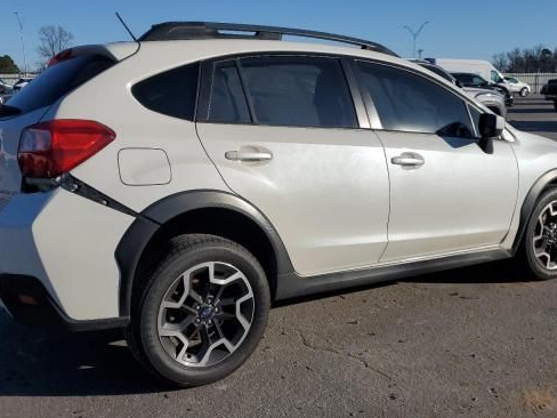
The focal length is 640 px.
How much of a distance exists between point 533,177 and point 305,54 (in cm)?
201

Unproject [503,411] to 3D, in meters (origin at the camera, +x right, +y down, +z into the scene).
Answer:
(1.08, 0.97, 3.03)

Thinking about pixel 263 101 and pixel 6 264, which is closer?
pixel 6 264

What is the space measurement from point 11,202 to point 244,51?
149cm

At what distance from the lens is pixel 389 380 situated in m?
3.36

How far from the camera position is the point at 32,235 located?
2.88 meters

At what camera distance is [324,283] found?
3765mm

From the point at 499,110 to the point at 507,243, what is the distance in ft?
57.7

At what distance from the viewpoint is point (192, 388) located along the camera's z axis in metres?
3.31

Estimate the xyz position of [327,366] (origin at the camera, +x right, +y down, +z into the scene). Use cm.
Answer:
(27, 88, 356)

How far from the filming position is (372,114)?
13.1 feet

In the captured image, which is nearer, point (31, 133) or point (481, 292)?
point (31, 133)

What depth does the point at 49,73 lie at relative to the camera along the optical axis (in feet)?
11.8

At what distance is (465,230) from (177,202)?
216 centimetres

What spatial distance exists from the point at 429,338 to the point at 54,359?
2240 mm

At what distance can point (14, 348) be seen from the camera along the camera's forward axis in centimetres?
382

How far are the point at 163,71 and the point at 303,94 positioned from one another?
2.87 feet

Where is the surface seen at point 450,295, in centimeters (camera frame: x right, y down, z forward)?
(127, 64, 471)

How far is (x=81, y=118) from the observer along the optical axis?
3.04 metres

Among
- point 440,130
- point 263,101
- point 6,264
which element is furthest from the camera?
point 440,130

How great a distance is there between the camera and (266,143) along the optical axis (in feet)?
11.4

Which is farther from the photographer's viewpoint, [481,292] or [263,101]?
[481,292]

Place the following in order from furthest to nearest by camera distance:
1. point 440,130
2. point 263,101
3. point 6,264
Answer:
point 440,130 > point 263,101 > point 6,264
